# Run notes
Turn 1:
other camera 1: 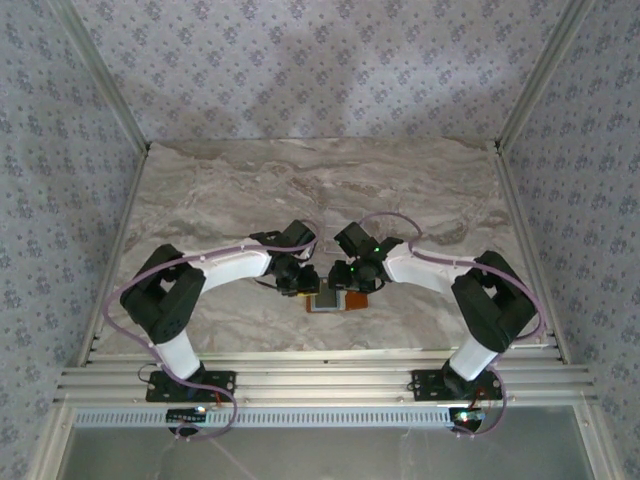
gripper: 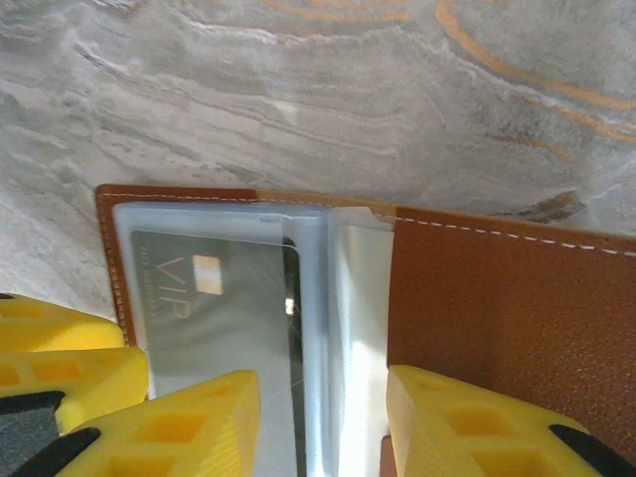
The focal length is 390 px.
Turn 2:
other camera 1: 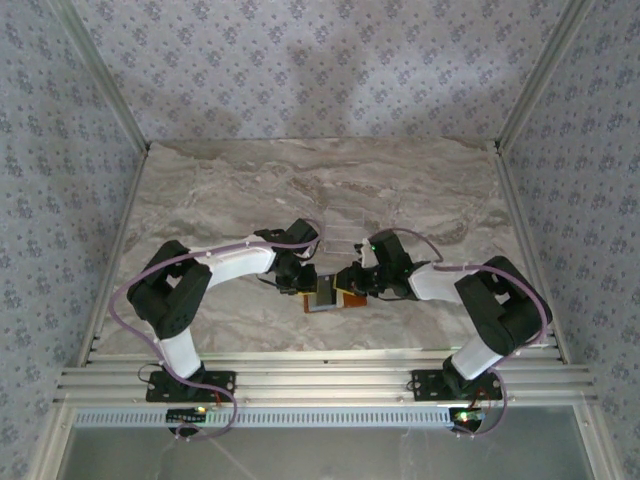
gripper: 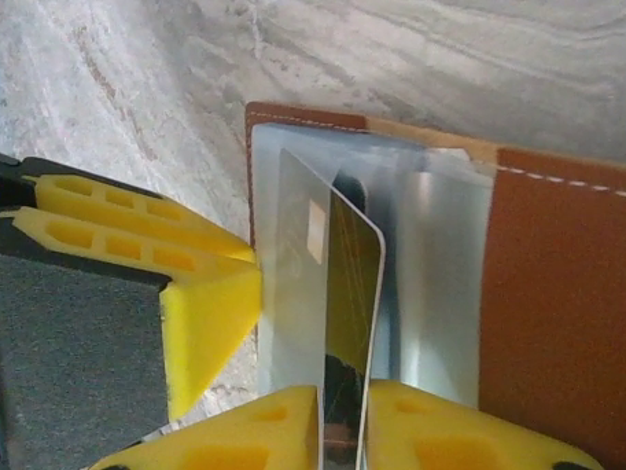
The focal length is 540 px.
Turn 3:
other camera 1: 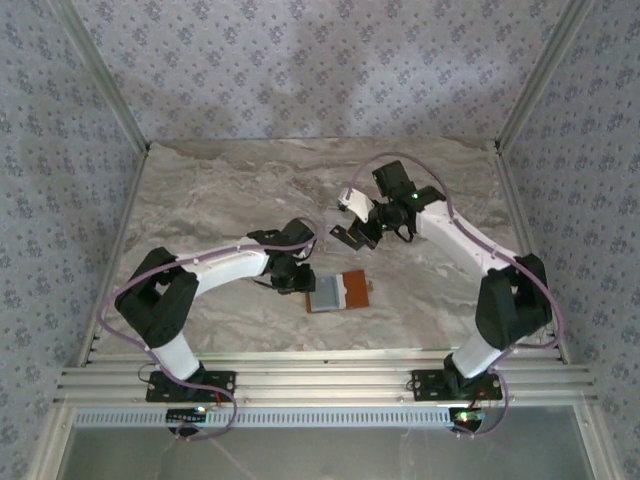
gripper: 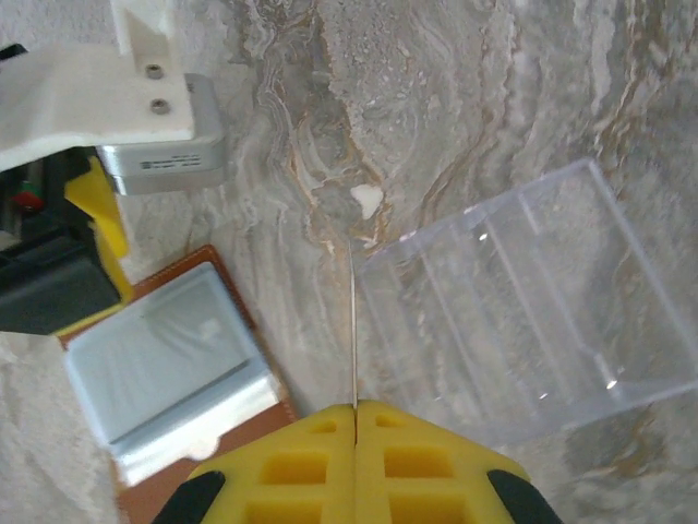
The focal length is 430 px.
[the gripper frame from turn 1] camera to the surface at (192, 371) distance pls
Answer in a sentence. The depth is 12.5cm.
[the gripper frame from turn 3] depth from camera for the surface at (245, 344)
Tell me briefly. 22.8cm, roughly.
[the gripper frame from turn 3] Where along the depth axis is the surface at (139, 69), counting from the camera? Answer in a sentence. I'd say 14.8cm.
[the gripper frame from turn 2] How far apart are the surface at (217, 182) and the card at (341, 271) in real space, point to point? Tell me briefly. Roughly 9.0cm.
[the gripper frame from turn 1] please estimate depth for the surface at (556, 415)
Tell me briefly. Estimated at 6.6cm.
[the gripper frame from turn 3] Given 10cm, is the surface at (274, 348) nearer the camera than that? nope
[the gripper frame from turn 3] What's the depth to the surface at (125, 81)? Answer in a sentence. It's about 14.4cm away.
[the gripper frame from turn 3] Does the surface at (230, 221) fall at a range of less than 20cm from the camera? nope
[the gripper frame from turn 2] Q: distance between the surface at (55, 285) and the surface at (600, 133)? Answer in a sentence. It's about 10.1cm.
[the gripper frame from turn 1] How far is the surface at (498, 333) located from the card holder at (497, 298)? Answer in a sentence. I'd say 0.8cm.
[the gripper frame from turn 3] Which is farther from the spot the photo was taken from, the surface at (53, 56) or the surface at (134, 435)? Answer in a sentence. The surface at (134, 435) is the more distant one.
